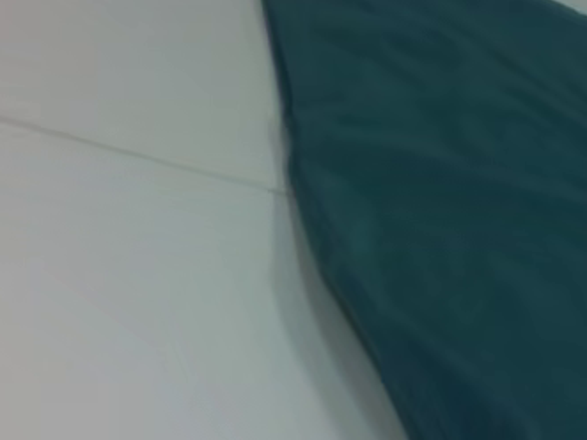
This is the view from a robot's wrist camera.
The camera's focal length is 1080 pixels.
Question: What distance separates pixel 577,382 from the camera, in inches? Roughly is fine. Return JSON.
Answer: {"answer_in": 12}

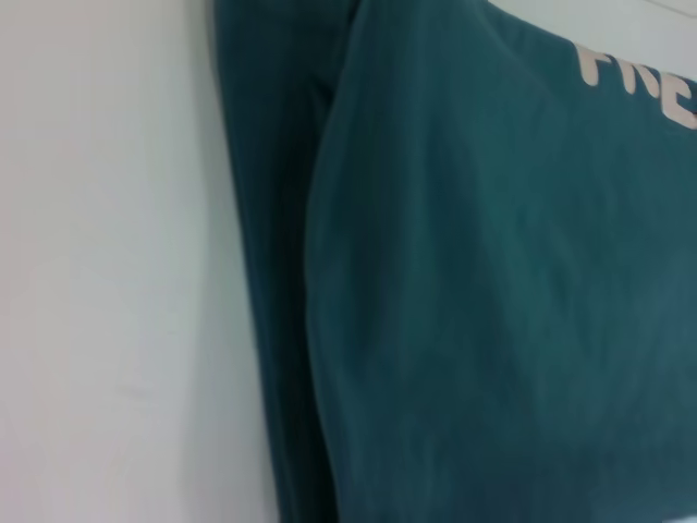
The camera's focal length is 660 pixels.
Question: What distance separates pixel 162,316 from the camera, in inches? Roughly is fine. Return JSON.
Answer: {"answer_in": 8}

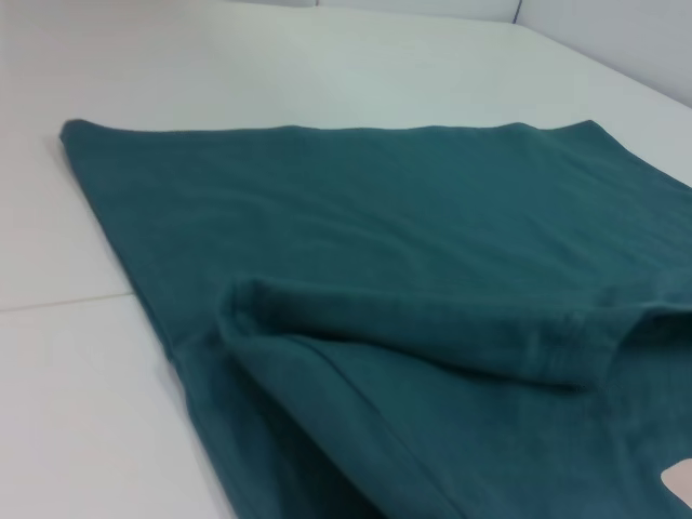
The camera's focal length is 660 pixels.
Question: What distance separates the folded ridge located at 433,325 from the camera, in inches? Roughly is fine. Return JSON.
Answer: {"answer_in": 12}

